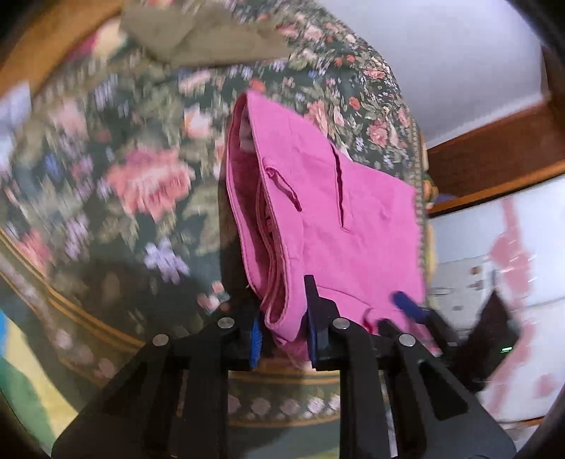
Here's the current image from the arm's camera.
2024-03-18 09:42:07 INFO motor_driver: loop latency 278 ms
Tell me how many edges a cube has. A cube has 12 edges.
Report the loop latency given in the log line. The loop latency is 278 ms.
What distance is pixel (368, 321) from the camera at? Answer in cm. 18.1
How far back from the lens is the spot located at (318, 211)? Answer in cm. 17.9
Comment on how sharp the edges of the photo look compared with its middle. The edges of the photo look blurrier than the middle.
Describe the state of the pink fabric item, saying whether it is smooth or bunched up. Partly bunched up
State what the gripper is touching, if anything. The gripper is touching the pink fabric item.
